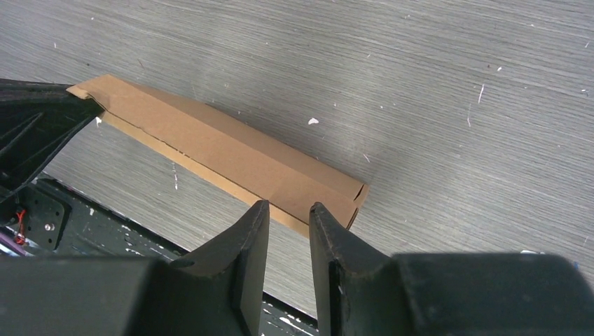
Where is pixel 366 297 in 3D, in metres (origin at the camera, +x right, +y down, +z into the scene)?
(0.012, 0.020, 0.048)

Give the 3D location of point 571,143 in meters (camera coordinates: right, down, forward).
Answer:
(0.233, -0.024, 0.251)

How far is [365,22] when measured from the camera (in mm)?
290

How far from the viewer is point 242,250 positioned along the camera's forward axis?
0.281 ft

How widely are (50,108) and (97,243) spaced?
0.864 feet

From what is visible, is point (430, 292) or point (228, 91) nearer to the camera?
point (430, 292)

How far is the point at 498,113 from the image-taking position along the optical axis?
26.4 cm

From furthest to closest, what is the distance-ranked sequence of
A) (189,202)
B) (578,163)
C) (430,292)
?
1. (189,202)
2. (578,163)
3. (430,292)

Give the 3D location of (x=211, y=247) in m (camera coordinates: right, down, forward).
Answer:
(-0.024, 0.022, 0.088)

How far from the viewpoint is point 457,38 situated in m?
0.270

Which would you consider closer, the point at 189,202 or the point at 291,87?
the point at 291,87

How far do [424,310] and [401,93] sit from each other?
0.928 ft

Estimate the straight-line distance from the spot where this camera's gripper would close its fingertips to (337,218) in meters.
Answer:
0.034

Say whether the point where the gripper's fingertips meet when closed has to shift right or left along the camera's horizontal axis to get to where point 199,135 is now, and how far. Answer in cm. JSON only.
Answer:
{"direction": "left", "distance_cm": 5.7}

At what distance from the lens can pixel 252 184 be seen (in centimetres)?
17.4

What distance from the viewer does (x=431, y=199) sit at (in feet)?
0.925

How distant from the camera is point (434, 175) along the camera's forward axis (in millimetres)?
280

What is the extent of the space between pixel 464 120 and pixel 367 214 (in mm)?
124

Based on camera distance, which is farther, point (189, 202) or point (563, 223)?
point (189, 202)

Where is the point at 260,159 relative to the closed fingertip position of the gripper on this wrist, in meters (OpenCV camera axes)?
(-0.017, -0.025, 0.038)

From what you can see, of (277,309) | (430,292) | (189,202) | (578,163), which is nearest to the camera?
(430,292)

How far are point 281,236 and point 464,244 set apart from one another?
17.6 centimetres

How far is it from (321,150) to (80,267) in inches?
11.07

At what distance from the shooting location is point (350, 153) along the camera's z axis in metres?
0.300

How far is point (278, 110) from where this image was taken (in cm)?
31.8

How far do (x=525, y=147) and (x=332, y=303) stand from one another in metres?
0.274

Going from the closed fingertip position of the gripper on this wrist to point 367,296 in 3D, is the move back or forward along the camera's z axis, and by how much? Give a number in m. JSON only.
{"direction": "back", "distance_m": 0.101}
